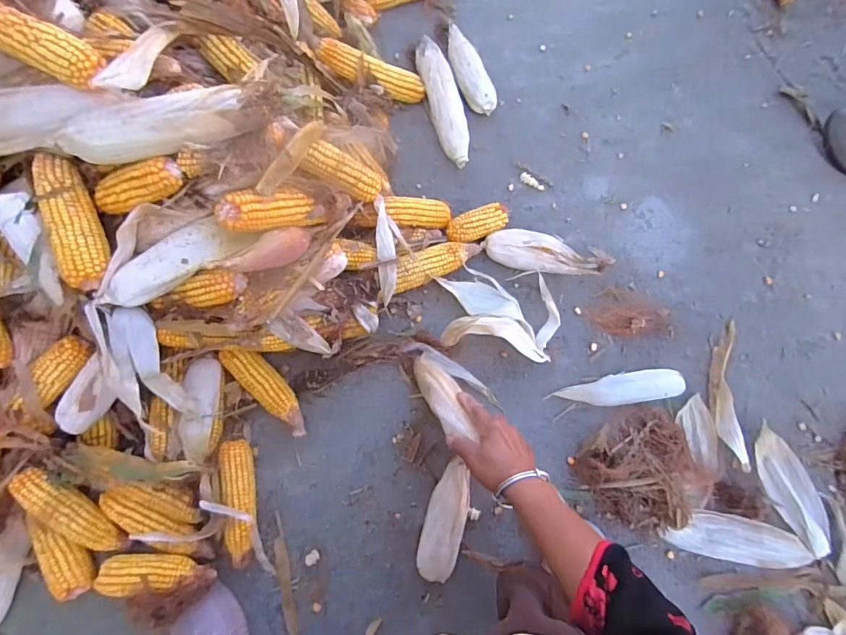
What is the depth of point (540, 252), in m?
0.715
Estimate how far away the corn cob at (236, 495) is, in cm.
64.2
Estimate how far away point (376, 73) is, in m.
0.750
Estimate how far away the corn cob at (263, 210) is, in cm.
56.9
